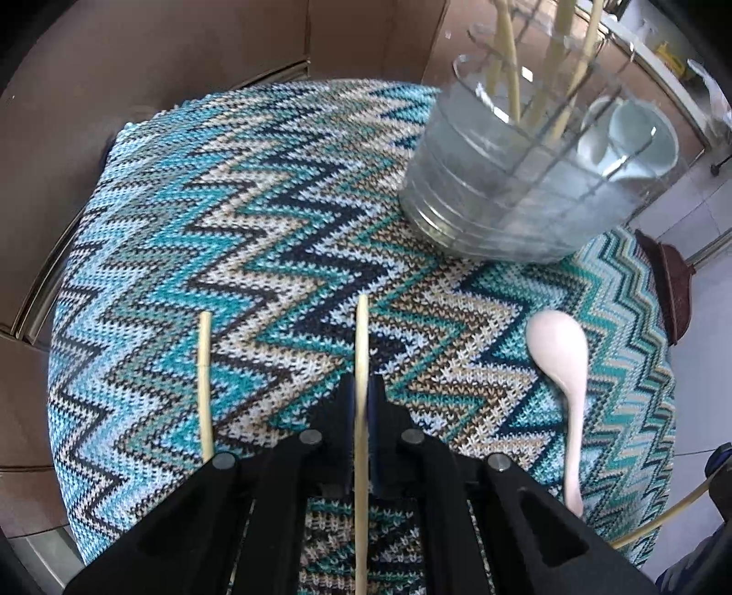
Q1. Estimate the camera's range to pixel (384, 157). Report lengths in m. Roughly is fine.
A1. 0.18 m

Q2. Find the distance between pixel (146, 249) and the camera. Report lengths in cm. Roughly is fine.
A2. 14 cm

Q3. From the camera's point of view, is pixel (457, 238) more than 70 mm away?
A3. yes

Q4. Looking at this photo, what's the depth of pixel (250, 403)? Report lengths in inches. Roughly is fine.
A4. 5 in

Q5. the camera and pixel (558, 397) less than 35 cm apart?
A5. yes

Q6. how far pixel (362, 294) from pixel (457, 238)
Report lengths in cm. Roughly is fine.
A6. 6 cm

